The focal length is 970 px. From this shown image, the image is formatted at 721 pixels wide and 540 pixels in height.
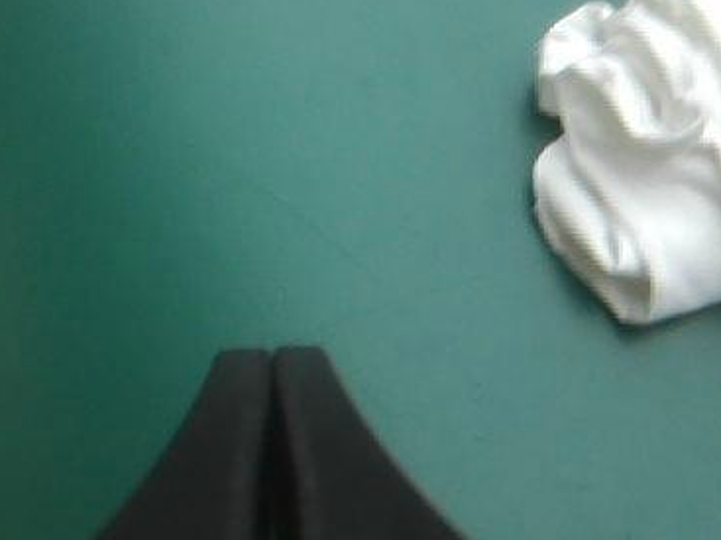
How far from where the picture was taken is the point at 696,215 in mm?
425

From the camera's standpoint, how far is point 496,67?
0.47m

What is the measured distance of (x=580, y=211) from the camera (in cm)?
42.9

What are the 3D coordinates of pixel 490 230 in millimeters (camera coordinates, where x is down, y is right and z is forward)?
(-19, 59, 456)

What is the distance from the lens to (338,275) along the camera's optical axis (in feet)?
1.47

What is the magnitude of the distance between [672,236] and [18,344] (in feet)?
0.95

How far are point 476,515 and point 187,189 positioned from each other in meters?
0.19

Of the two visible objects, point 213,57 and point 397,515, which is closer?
point 397,515

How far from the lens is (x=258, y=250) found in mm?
448

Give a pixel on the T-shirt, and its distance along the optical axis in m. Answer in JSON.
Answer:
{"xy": [716, 160], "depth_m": 0.422}

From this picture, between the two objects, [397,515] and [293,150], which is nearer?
[397,515]

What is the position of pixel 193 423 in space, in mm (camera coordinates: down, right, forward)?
(15, -17, 97)

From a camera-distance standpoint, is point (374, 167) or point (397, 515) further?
point (374, 167)

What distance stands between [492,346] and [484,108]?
111mm

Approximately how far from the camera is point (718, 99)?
42.5 cm

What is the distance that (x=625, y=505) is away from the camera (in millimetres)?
430

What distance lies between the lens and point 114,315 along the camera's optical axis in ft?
1.45

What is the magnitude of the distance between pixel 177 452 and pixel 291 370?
21 mm
